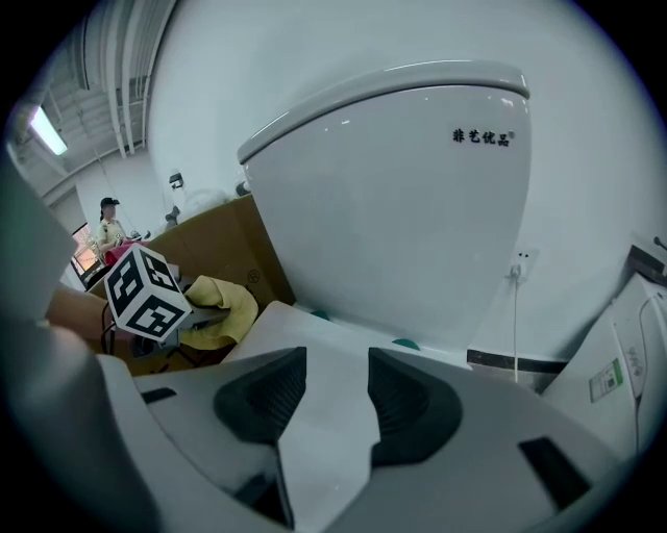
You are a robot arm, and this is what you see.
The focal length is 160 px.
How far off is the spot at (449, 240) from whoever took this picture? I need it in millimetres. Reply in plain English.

Around 125 mm.

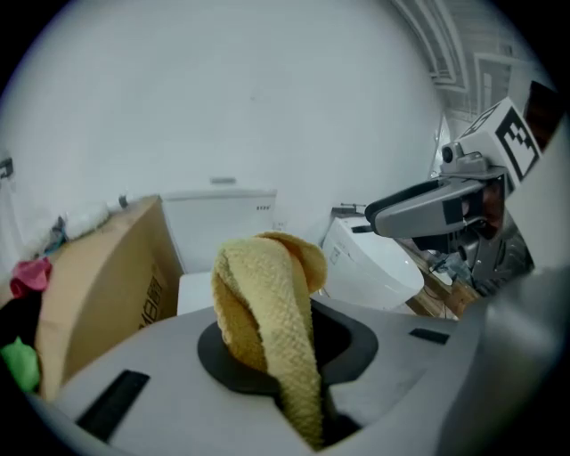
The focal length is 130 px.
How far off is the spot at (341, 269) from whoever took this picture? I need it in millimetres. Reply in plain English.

Around 773 mm.

